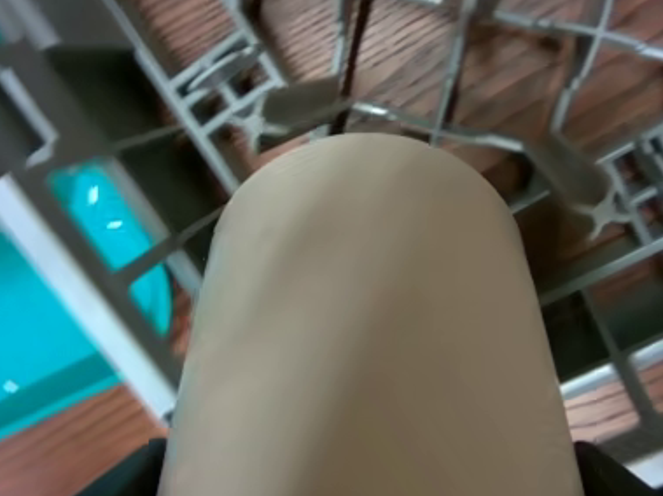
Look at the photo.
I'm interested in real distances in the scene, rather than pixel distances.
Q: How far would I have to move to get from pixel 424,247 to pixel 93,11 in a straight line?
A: Approx. 15.2 centimeters.
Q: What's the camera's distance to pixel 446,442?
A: Approx. 6.8 centimeters.
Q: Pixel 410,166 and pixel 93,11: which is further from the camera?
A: Pixel 93,11.
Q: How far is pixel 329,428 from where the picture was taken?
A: Approx. 6.9 centimeters.
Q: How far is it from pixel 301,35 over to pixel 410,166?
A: Approx. 11.9 centimeters.
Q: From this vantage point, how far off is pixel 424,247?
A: Approx. 8.6 centimeters.
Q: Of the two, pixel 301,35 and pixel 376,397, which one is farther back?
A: Pixel 301,35.
